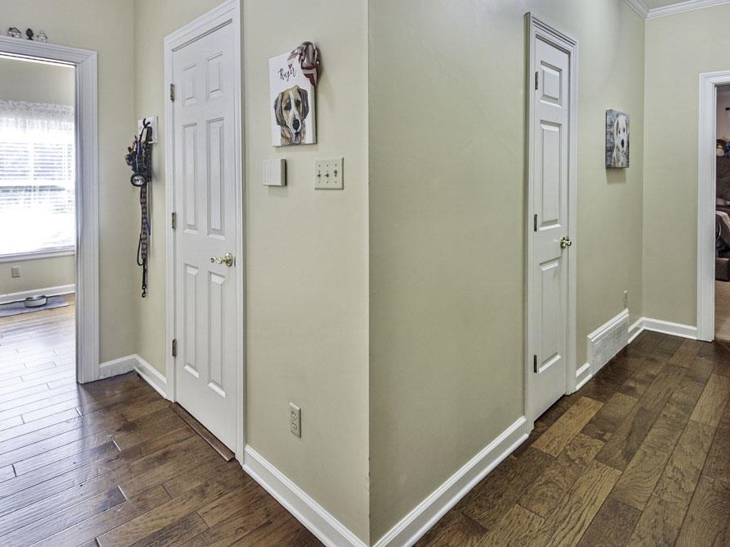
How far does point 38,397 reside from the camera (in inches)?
115

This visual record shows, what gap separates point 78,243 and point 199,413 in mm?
1417

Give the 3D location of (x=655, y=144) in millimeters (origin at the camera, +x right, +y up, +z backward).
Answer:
(2389, 1059, -3864)

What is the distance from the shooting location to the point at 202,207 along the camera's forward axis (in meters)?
2.40

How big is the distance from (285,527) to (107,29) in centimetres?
305

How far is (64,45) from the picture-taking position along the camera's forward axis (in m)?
2.87

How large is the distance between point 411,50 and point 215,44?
1.09 metres

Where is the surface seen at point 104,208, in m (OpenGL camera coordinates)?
(-1.66, 0.41, -3.09)

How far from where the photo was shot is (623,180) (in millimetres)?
3554

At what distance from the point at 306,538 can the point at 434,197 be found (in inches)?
52.3

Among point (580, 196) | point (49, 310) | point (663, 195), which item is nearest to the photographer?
point (580, 196)

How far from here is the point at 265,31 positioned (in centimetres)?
185

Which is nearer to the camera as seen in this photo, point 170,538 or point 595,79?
point 170,538

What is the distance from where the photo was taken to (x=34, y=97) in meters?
5.21

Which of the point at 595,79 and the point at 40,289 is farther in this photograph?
the point at 40,289

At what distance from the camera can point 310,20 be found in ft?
5.34

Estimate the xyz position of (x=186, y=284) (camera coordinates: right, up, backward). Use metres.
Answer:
(-0.96, -0.06, -2.60)

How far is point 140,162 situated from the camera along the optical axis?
9.47ft

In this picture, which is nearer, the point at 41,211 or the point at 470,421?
the point at 470,421

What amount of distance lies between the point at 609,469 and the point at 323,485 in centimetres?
130

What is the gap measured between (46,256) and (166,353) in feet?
11.8

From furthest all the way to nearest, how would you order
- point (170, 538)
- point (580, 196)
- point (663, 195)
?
1. point (663, 195)
2. point (580, 196)
3. point (170, 538)

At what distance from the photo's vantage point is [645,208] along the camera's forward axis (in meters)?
3.97
